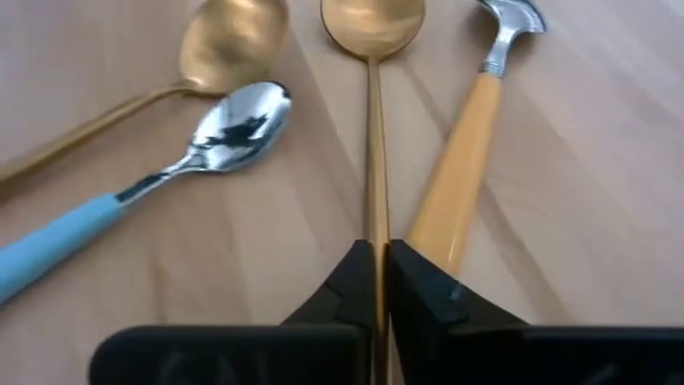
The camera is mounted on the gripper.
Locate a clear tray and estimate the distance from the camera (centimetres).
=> There isn't a clear tray in this view.
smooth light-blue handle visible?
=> yes
